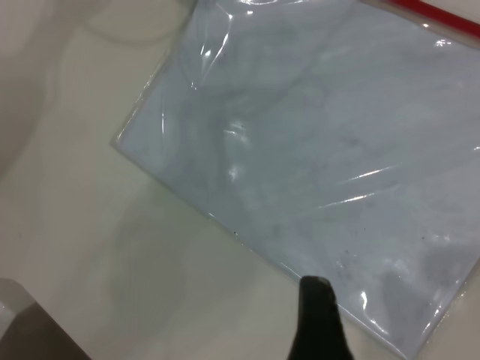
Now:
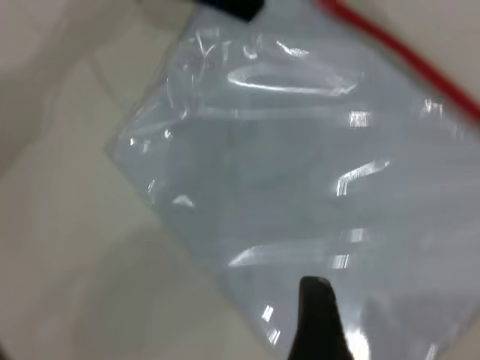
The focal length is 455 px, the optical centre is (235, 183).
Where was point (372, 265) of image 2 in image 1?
[393, 173]
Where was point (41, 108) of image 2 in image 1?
[46, 82]
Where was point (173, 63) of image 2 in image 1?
[166, 12]
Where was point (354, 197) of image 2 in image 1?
[366, 110]
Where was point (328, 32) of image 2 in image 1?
out of view
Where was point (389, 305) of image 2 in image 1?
[415, 208]
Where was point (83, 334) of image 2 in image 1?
[124, 286]
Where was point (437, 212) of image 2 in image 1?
[452, 109]
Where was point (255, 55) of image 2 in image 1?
out of view
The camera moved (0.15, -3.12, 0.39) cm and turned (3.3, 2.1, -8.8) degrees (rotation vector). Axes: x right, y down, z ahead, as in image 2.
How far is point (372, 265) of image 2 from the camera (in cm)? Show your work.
Match in image 1: (393, 173)
Lens distortion: small
Without the rotation = (393, 173) rotated by (-3.3, -2.1, 8.8) degrees = (373, 222)
Shift in y = 222 - 265 = -43 px
Pixels from centre = 222 - 183 = 39 px
Depth = (focal length · move down - pixels from centre · move ahead) / shift = (455 · (-3.12) - 39 · 0.39) / (-43) = (-1419.6 - 15.21) / (-43) = -1434.81 / (-43) = 33.4 cm
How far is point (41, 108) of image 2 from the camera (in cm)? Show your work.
Match in image 1: (46, 82)
Lens distortion: small
Without the rotation = (46, 82) rotated by (-3.3, -2.1, 8.8) degrees = (45, 79)
Shift in y = 79 - 108 = -29 px
Pixels from centre = 79 - 183 = -104 px
Depth = (focal length · move down - pixels from centre · move ahead) / shift = (455 · (-3.12) - (-104) · 0.39) / (-29) = (-1419.6 - (-40.56)) / (-29) = -1379.04 / (-29) = 47.6 cm
